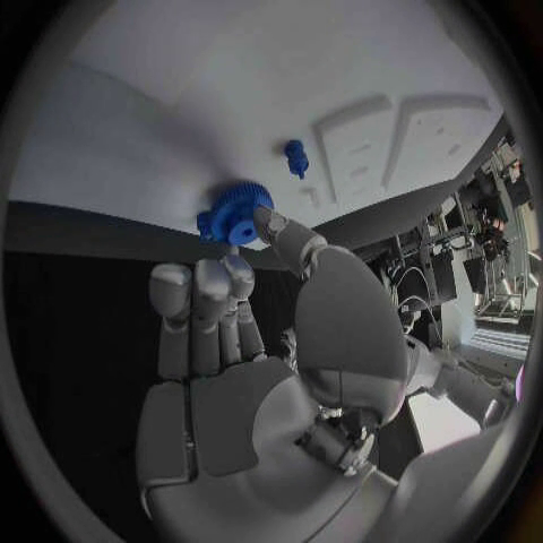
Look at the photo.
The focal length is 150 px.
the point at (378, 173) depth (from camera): 0.120 metres.
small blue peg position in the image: (296, 157)
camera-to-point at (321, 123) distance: 0.075 metres.
